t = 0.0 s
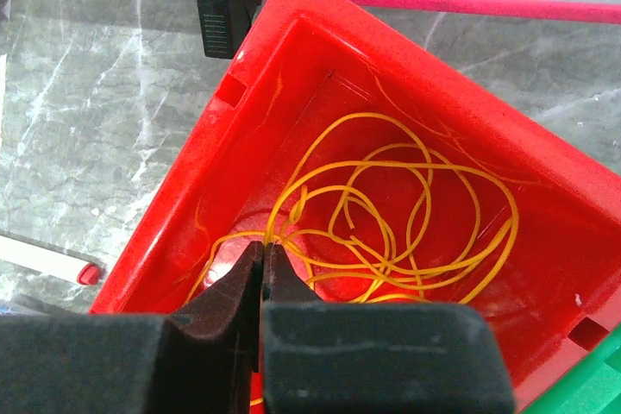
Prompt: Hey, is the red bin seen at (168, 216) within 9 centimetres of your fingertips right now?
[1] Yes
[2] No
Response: [1]

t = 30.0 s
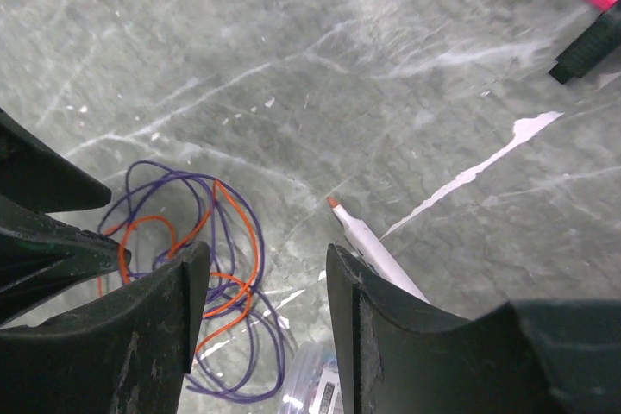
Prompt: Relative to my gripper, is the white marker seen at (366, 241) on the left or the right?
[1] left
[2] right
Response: [2]

